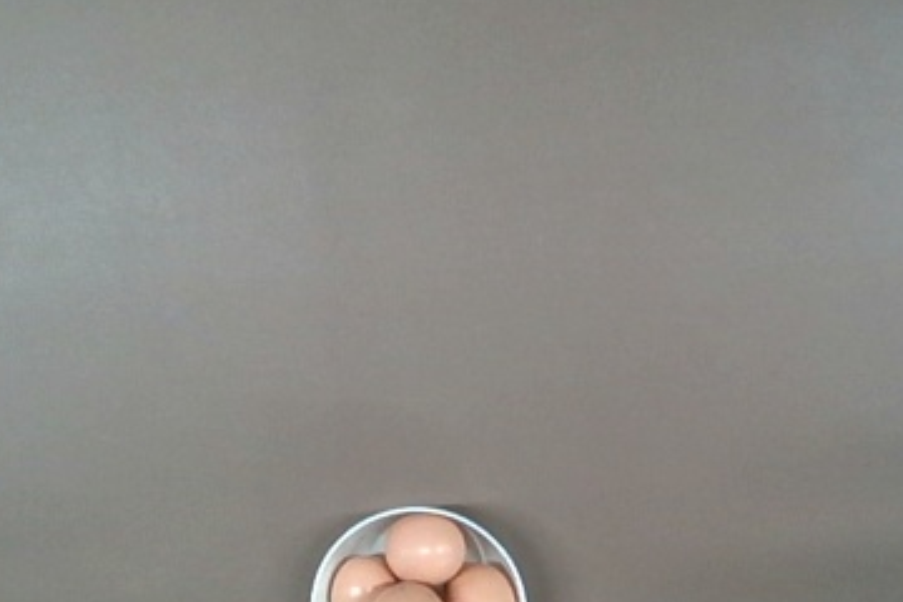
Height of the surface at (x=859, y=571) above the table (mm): 0
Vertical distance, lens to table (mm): 552
